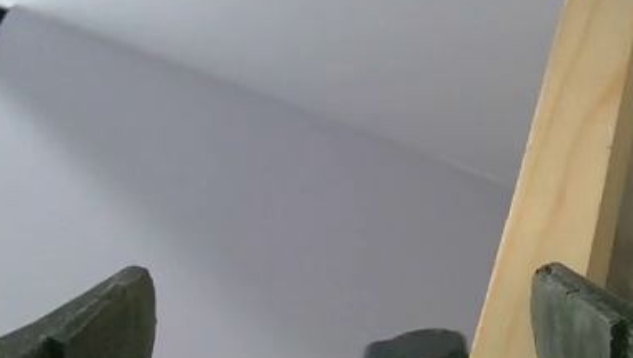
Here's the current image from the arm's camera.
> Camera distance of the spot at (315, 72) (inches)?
Its depth is about 38.2 inches.
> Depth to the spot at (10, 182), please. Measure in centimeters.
Close to 102.4 centimeters.
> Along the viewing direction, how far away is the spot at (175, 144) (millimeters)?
Depth: 1057 millimeters.
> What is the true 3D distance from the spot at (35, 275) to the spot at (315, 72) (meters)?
The distance is about 0.464 meters.
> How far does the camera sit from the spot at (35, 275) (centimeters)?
I'd estimate 98.4 centimeters.
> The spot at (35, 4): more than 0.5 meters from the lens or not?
yep
